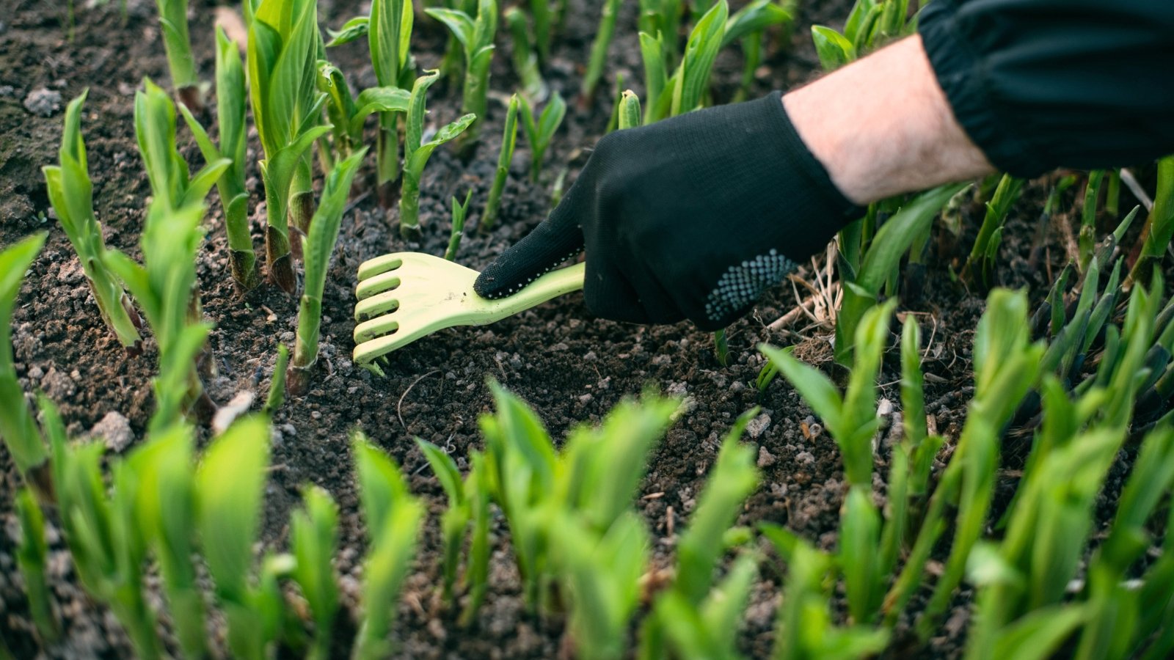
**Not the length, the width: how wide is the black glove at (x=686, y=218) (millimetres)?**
Somewhere near 98 millimetres.

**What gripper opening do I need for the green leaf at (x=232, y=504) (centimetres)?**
About 2.2 centimetres.

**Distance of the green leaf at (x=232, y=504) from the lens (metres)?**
Roughly 0.512 metres.

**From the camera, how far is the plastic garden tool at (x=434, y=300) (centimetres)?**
Looks like 71.8 centimetres.

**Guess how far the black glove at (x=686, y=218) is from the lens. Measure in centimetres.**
Roughly 64.9 centimetres from the viewpoint.

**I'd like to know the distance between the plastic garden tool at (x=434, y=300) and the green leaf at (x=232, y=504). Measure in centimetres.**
Roughly 22.6 centimetres in a straight line.

